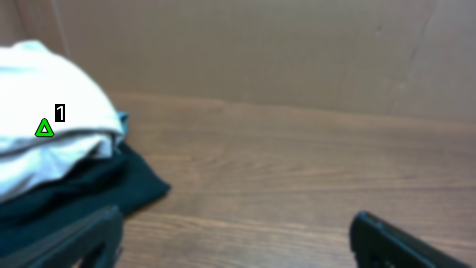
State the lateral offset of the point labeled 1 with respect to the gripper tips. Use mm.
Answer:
Left by 186 mm.
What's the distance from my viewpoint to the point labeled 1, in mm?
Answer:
Approx. 230 mm.
